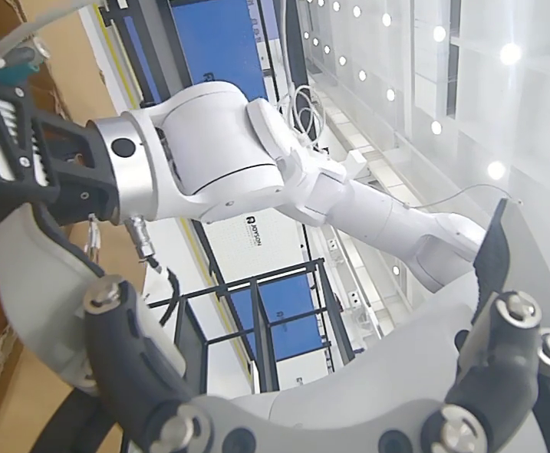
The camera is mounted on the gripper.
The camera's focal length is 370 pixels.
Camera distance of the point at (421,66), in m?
approx. 5.580 m
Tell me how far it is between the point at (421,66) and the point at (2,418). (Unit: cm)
approx. 653.8 cm
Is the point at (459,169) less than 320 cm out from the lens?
no
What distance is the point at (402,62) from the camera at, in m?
approx. 5.851 m
